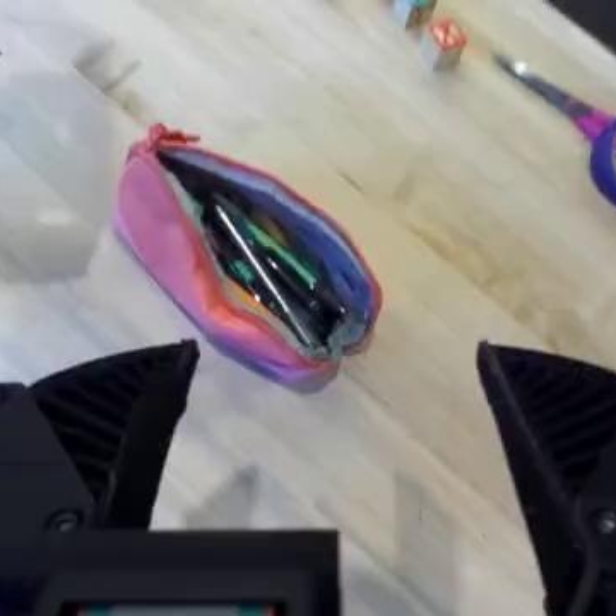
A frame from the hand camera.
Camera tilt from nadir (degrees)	19
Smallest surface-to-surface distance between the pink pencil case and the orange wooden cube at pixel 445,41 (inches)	10
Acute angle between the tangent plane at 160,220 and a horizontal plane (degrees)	65
